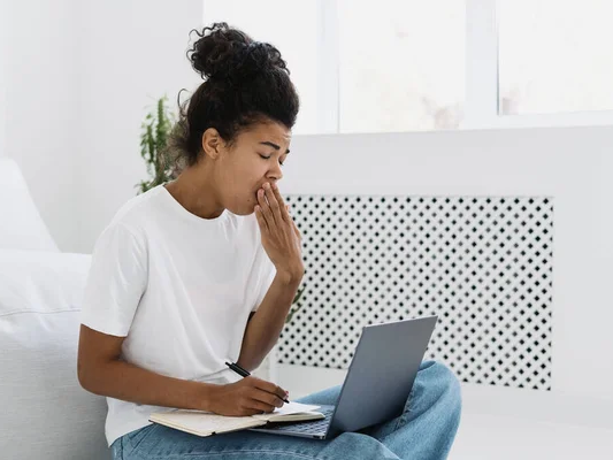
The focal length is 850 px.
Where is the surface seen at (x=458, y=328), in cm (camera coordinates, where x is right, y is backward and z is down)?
(50, -279, 32)

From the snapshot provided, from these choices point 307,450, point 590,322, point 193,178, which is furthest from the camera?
point 590,322

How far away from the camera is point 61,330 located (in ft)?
4.65

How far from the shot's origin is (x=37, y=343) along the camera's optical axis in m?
1.36

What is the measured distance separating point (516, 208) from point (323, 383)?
91cm

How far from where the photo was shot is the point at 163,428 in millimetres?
1303

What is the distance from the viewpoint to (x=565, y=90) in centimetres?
299

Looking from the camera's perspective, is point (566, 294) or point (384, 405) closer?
point (384, 405)

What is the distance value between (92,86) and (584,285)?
1.93 meters

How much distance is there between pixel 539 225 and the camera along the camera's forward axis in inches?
105

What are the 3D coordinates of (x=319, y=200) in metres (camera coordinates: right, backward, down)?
(0.04, -2.97, -0.10)

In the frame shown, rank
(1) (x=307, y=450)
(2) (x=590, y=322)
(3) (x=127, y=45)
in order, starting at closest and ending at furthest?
(1) (x=307, y=450) → (2) (x=590, y=322) → (3) (x=127, y=45)

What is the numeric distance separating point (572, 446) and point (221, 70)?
163 centimetres

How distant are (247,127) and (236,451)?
53cm

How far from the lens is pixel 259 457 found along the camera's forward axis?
1219 millimetres

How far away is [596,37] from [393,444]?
2100mm

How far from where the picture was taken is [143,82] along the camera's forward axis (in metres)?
3.20

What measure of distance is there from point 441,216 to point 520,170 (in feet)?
0.97

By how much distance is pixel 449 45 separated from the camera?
315cm

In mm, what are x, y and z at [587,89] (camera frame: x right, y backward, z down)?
(970, -2957, -487)

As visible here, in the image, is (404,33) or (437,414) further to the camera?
(404,33)

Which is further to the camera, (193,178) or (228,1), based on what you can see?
(228,1)

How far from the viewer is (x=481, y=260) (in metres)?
2.75
